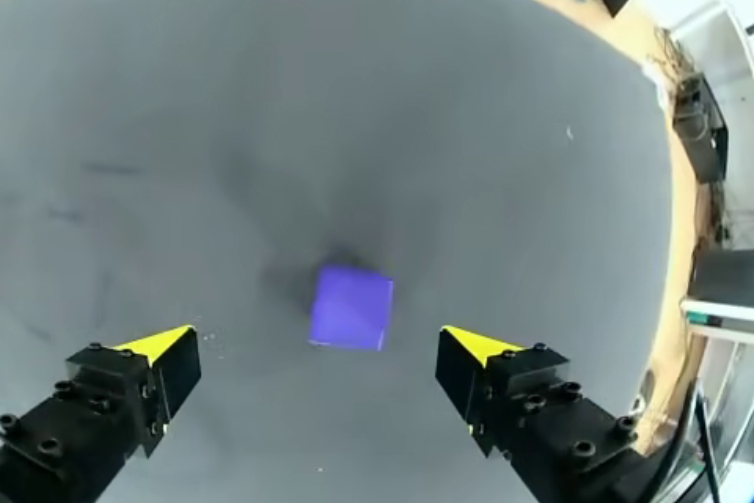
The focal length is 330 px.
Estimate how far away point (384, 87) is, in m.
0.165
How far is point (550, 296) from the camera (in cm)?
16.1
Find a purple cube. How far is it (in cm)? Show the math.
Pixel: (354, 308)
Opposite edges: (313, 303), (390, 313)
Size in pixels = √((390 - 313)² + (313 - 303)²) = 78 px
Physical size ≈ 3.1 cm
Depth = focal length · physical size / size in pixels = 330 · 3.1 / 78 = 13.1 cm
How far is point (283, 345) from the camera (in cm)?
15.6
